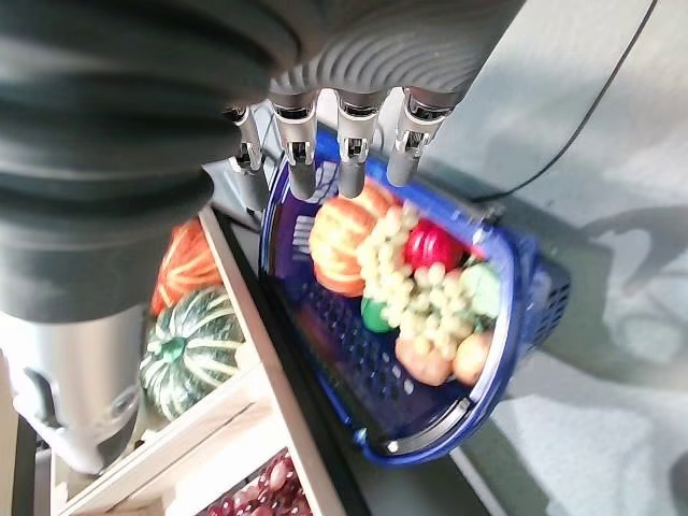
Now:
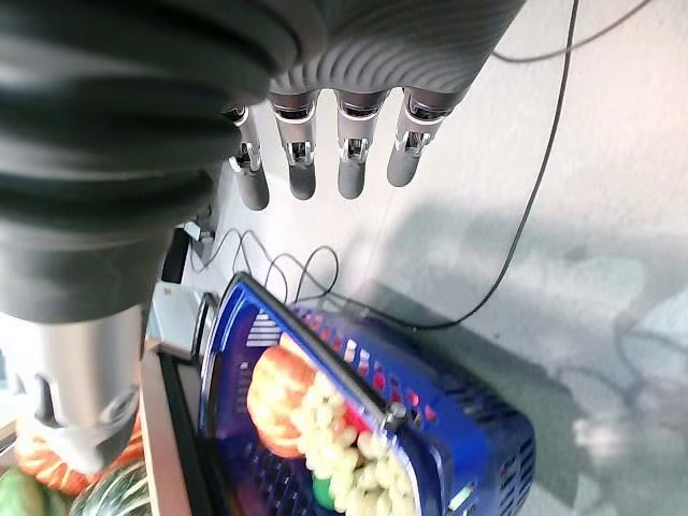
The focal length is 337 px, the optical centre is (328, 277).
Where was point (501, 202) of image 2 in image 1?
[588, 59]
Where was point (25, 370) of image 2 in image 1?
on the gripper
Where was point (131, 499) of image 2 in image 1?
[214, 310]
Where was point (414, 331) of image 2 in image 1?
hidden
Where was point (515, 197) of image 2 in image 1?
[601, 56]
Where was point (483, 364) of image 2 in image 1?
[529, 231]
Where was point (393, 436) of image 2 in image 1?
[491, 229]
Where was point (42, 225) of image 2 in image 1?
on the gripper
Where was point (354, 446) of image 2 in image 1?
[411, 277]
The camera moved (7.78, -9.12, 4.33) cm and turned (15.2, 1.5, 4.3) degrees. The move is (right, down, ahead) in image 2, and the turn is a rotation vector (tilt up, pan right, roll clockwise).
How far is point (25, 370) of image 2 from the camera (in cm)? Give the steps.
Match in image 1: it moves with the camera, so can't triangulate
Depth by eye: about 5.8 cm
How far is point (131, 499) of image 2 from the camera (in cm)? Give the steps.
Match in image 1: (214, 310)
Lens distortion: small
Without the rotation = (214, 310) rotated by (-15.2, -1.5, -4.3) degrees = (202, 416)
Parallax in y = 416 - 499 = -83 px
Pixels from centre = 416 - 277 = 139 px
Depth = (focal length * move down - pixels from centre * move ahead) / parallax = (337 * (-9.12) - 139 * 4.33) / (-83) = (-3073.44 - 601.87) / (-83) = -3675.31 / (-83) = 44.3 cm
